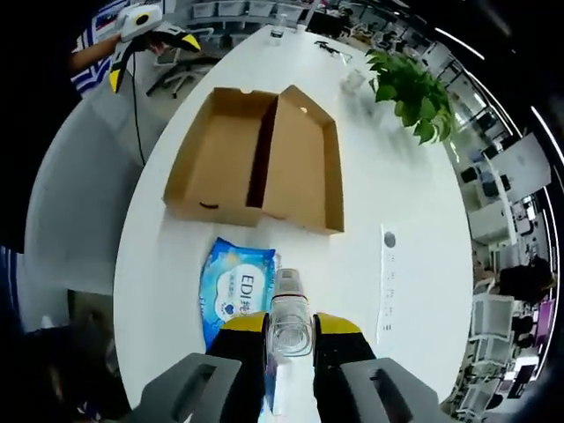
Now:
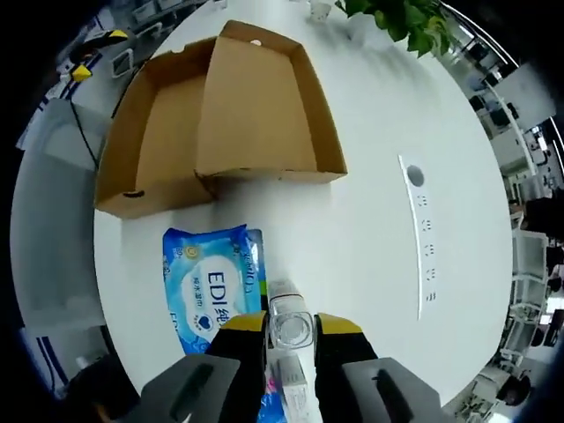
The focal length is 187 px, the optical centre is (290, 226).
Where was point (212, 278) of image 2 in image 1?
[245, 278]
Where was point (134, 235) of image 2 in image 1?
[175, 231]
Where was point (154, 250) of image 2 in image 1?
[192, 248]
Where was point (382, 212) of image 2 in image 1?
[360, 261]
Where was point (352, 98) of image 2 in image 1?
[359, 173]
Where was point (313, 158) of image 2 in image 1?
[323, 215]
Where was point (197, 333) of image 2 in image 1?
[220, 316]
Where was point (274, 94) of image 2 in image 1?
[310, 163]
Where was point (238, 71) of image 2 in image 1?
[291, 137]
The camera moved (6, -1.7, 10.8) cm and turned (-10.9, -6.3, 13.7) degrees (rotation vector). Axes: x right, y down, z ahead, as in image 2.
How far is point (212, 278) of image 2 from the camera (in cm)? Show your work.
In image 1: (245, 278)
Lens distortion: too large to triangulate
Estimated depth ≈ 18.3 cm
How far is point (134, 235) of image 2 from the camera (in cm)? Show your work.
In image 1: (175, 231)
Lens distortion: too large to triangulate
Estimated depth ≈ 20.9 cm
